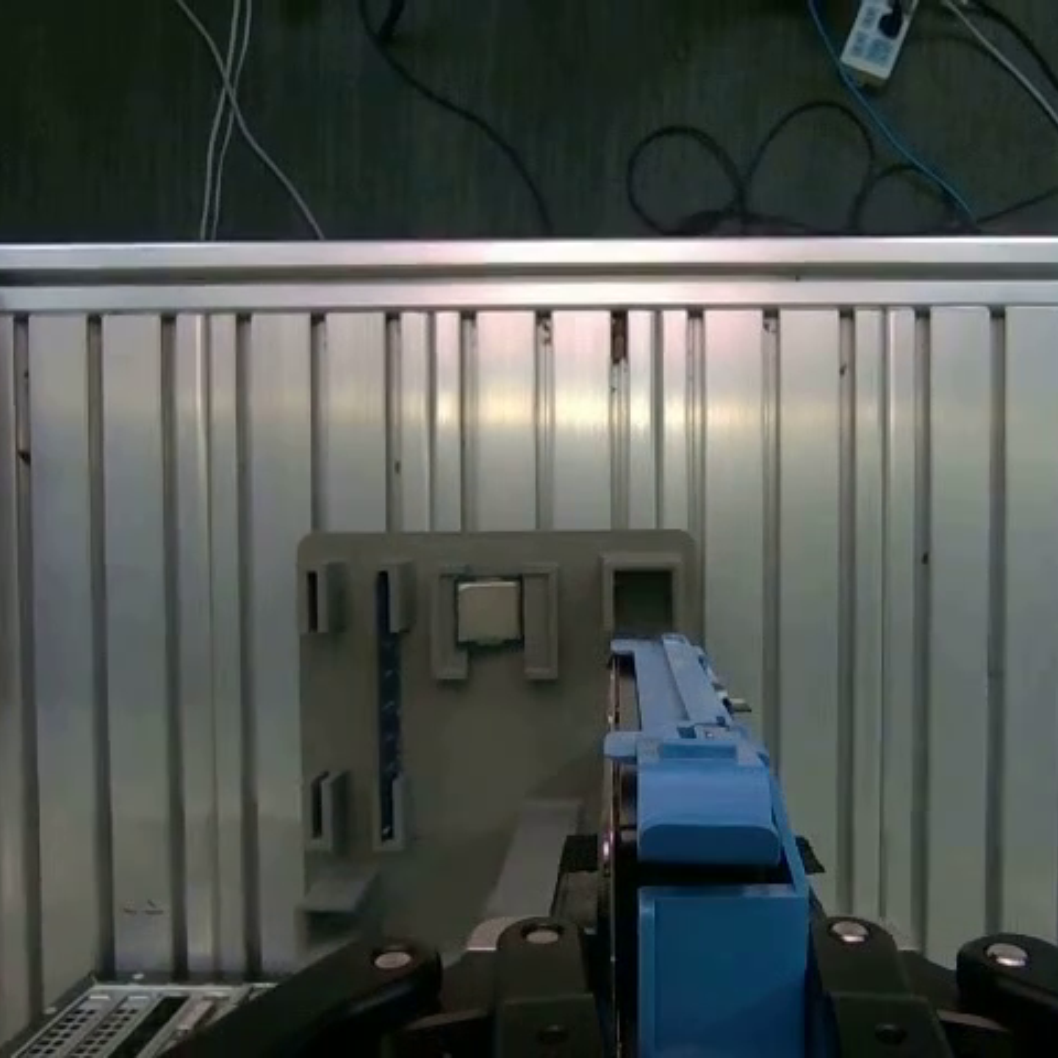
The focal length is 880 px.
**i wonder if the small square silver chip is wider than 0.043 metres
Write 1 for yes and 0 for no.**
0

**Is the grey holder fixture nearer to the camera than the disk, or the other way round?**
The disk

